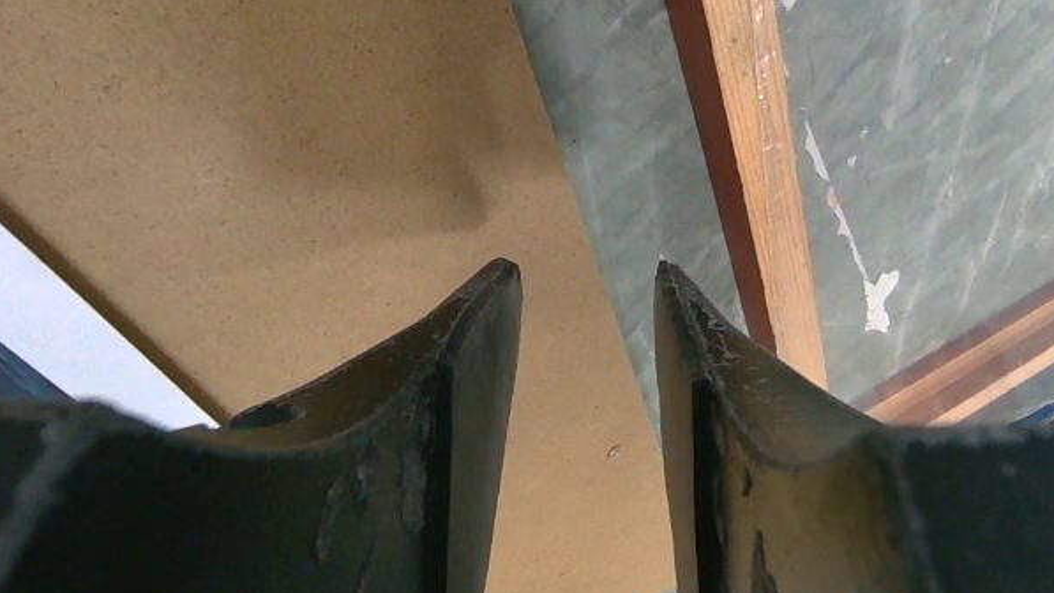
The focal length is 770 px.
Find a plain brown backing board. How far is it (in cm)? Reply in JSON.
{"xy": [198, 60], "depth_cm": 11.9}
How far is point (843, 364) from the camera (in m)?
0.272
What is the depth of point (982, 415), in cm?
32.7
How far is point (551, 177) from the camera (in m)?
0.162
